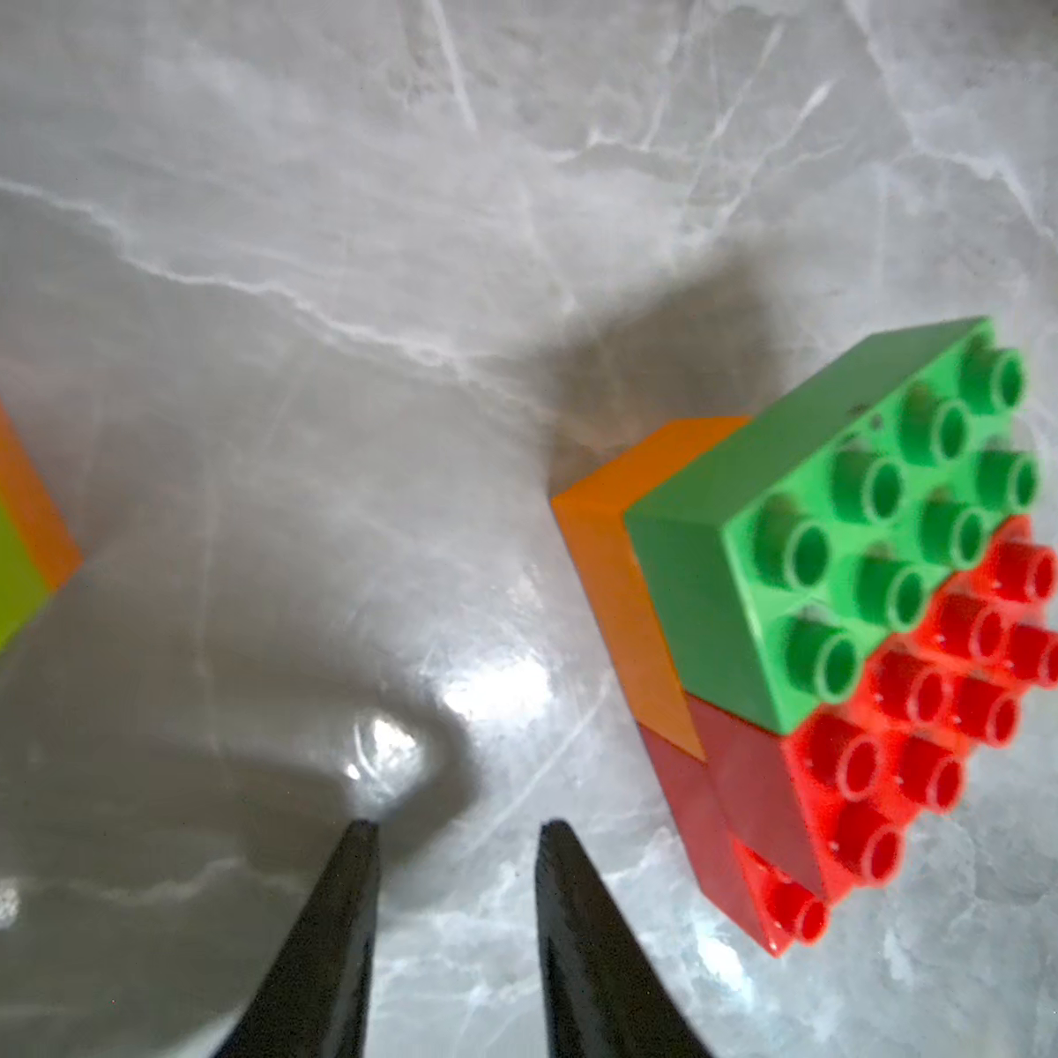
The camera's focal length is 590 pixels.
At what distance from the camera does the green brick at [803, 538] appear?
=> 7.6 centimeters.
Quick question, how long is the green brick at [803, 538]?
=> 6.6 centimeters.
